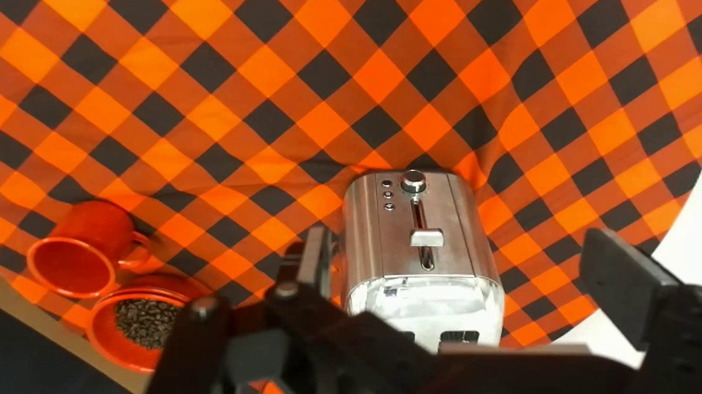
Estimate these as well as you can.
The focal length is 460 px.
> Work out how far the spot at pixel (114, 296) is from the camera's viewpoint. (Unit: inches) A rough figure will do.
23
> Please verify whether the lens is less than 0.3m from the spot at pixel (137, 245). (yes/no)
no
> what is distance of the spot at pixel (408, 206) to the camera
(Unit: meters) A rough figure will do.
0.47
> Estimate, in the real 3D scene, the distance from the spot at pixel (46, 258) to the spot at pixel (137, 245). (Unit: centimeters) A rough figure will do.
9
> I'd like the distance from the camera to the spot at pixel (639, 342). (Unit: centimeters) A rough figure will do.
13
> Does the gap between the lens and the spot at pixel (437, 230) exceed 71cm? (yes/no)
no
